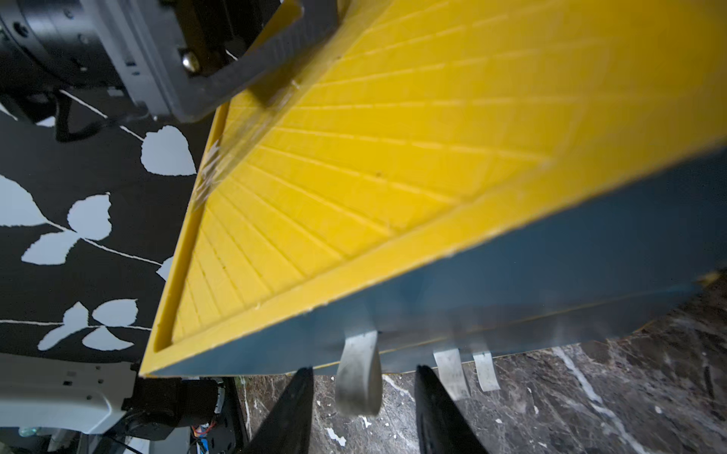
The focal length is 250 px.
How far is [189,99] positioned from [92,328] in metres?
0.75

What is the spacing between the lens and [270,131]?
9.5 centimetres

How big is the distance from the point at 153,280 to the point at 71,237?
0.16 meters

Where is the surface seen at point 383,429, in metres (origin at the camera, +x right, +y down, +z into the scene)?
(0.025, 0.185, 0.257)

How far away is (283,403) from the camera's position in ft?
0.23

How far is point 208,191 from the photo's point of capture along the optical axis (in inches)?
4.51

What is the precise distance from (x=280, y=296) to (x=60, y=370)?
1.503 feet

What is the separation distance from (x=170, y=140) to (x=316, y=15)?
578 mm

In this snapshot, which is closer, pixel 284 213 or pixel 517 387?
pixel 284 213

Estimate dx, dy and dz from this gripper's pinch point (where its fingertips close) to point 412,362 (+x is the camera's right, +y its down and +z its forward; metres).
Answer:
(0.026, 0.008, 0.029)

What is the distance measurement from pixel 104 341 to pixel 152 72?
774 millimetres

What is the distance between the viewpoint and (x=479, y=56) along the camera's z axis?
0.152 ft

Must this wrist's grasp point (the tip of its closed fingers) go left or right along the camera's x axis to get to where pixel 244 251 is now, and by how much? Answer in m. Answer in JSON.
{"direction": "left", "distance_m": 0.035}

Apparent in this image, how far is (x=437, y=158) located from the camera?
0.148 feet

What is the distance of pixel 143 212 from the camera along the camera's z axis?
1.748 feet

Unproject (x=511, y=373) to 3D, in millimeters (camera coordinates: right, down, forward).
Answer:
(125, 108, 209)

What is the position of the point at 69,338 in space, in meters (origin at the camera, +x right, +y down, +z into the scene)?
(-0.623, 0.211, 0.547)

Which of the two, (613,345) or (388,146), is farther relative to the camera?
(613,345)

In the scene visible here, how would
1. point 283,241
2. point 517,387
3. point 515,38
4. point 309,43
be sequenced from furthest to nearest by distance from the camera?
point 517,387 → point 309,43 → point 283,241 → point 515,38

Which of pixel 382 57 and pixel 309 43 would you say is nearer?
pixel 382 57

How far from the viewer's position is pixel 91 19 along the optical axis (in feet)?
0.24

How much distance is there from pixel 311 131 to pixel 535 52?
0.06 m

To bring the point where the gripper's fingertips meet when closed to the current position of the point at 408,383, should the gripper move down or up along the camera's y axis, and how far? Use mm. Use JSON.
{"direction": "down", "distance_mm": 91}

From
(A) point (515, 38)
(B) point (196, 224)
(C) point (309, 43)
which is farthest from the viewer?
(B) point (196, 224)

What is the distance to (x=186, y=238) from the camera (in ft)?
0.36

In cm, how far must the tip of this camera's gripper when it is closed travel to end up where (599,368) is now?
19.3

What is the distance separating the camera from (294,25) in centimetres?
8.3
